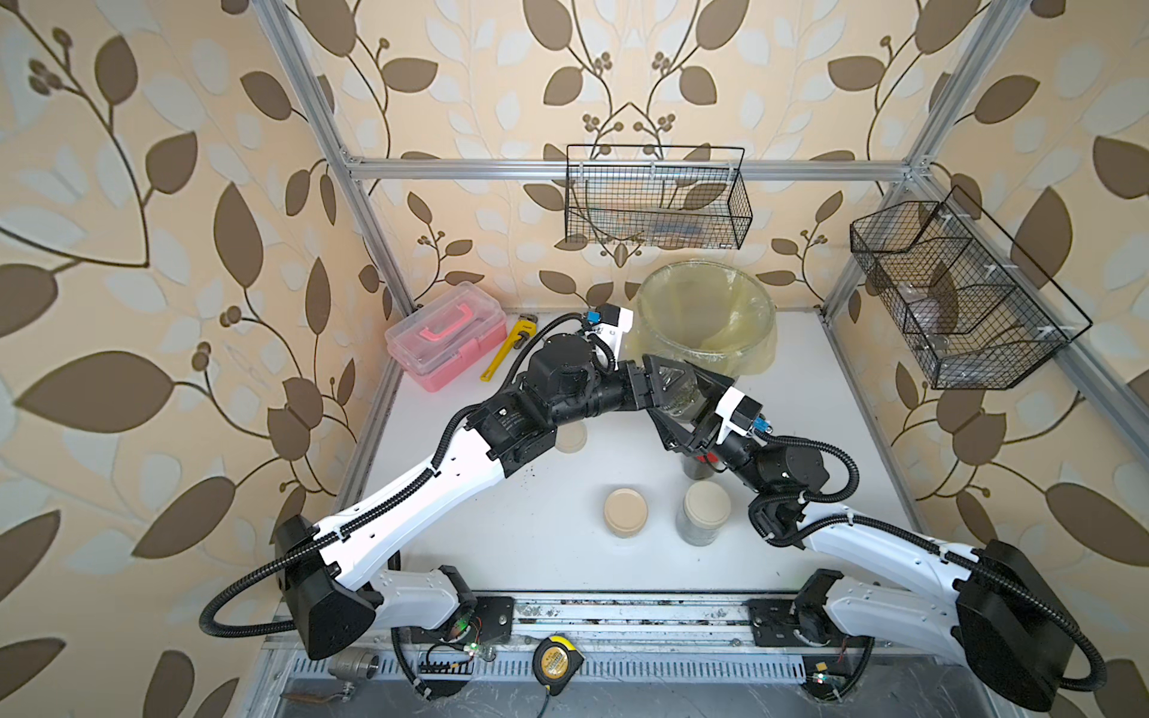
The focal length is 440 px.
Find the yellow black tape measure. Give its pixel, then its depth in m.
(556, 660), 0.695 m
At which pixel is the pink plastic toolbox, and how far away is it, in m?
(437, 343), 1.014 m
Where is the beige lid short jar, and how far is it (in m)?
(625, 511), 0.813 m
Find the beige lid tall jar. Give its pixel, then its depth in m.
(706, 505), 0.760 m
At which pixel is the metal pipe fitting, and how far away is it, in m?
(351, 665), 0.682 m
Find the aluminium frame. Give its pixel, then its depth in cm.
(914, 172), 90.6 cm
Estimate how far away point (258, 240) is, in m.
0.726
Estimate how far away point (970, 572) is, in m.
0.439
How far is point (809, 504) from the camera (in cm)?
58.9
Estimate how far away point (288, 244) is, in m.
0.796
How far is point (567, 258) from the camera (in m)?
1.127
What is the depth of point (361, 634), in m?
0.450
